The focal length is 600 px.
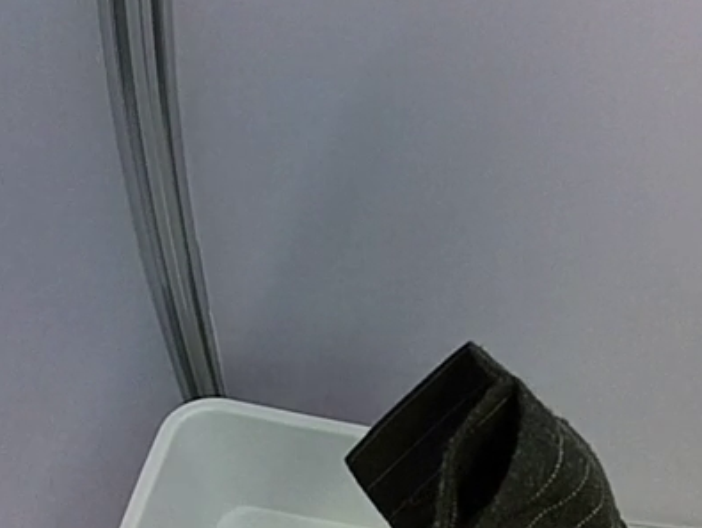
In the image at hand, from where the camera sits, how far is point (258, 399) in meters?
0.539

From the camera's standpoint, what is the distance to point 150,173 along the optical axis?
381mm

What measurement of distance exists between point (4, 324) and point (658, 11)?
364 millimetres

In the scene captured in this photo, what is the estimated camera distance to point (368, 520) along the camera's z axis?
0.498m

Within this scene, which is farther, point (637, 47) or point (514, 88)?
point (514, 88)

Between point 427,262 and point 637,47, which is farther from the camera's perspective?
point 427,262

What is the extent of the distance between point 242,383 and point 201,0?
338 mm

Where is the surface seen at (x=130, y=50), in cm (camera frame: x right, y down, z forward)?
(-13.3, -12.3, 32.5)

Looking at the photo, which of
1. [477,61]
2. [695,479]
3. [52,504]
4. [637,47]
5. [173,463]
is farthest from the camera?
[695,479]

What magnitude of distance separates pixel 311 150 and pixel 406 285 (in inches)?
4.43

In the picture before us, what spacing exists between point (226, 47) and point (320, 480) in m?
0.334

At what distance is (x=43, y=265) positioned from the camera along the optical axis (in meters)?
0.316

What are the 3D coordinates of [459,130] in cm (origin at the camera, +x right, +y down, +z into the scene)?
(5.7, -7.1, 31.1)

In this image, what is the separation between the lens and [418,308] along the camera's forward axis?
1.343ft

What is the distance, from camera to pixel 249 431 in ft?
1.448

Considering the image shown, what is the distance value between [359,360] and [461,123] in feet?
0.728

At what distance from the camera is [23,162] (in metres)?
0.280

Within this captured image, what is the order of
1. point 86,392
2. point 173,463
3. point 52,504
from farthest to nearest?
point 173,463
point 86,392
point 52,504

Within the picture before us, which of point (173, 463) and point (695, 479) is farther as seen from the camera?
point (695, 479)

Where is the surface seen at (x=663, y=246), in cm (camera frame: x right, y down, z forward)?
(18.2, -1.0, 31.7)

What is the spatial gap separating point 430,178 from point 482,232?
0.152 ft

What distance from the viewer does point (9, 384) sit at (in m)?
0.297

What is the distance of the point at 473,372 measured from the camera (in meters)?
0.107
